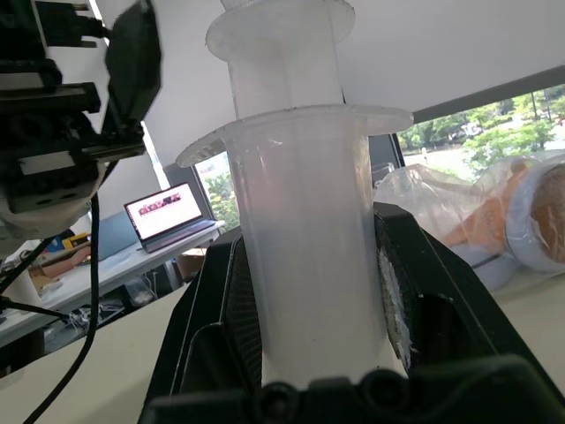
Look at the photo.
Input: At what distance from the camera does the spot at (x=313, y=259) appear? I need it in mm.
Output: 76
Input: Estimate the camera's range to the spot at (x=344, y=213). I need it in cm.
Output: 7.6
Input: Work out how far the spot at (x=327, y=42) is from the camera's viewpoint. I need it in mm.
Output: 83
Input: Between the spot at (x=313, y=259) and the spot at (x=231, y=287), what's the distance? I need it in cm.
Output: 1.9
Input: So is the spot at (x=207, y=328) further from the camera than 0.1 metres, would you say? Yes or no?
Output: No
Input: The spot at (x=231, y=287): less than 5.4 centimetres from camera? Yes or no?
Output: No
